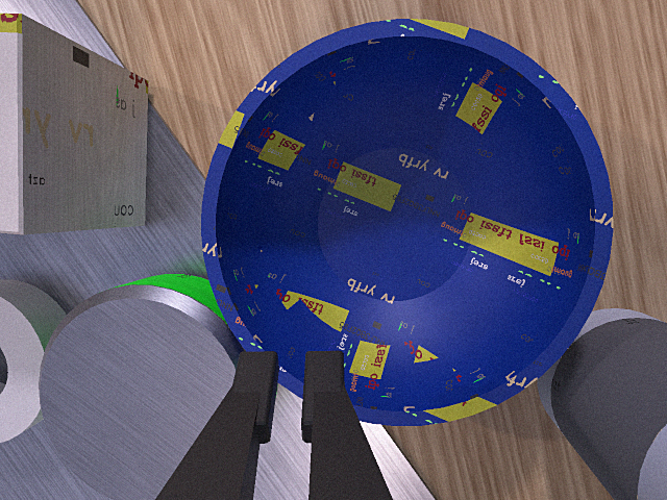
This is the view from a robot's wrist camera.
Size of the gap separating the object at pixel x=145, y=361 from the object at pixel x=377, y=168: 7 millimeters
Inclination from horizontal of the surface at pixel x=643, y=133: 0 degrees
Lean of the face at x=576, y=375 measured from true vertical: 0 degrees
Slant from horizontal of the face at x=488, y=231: 36 degrees
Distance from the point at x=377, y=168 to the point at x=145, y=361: 110 millimeters
